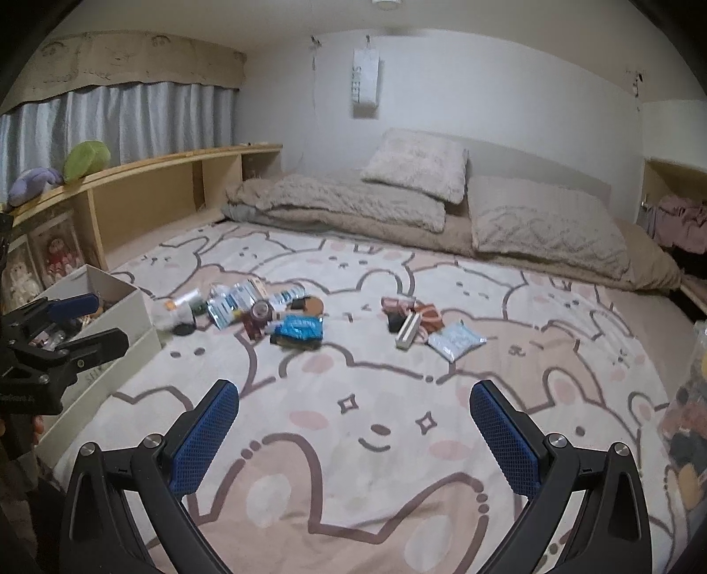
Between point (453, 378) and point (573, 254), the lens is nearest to point (453, 378).
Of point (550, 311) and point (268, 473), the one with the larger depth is point (550, 311).
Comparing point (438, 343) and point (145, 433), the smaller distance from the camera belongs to point (145, 433).
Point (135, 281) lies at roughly 54.2 centimetres from the camera.
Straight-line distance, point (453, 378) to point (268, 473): 27.8 centimetres.
